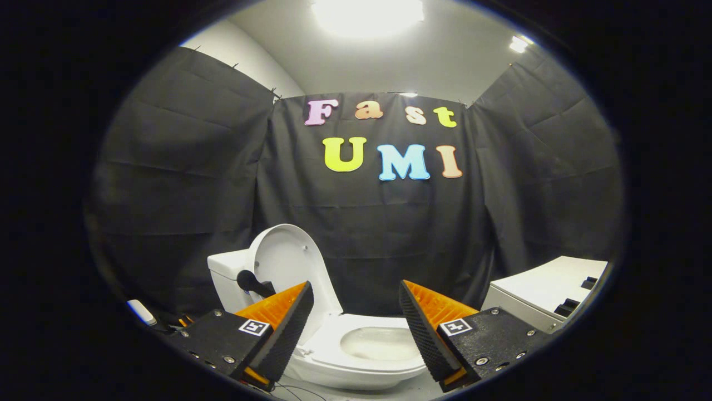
how far away is the tank located at (225, 273) from the camera in this shot
Measure in cm. A rough figure will do. Write numbers in words. -> Twenty-eight centimetres
How far is the tank located at (225, 273) located from pixel (510, 211) in cm? A rough figure will do. Write numbers in words. -> One hundred thirty-five centimetres
hey which is further back, pixel (209, 199) or pixel (354, 313) -> Pixel (354, 313)
What depth would a depth sensor at the camera report for pixel (510, 211) in cm? A rough figure will do. Write numbers in words. -> Eighty-six centimetres
Give me the direct distance from pixel (507, 189) to pixel (416, 224). Measure in cm. A rough figure will do. Write numbers in words. -> Sixty-seven centimetres
Tell me the distance between the camera and pixel (507, 189). Measure in cm. A rough figure will do. Write numbers in words. -> Eighty-nine centimetres
quick q: pixel (416, 224) under 45 centimetres from the cam? -> No
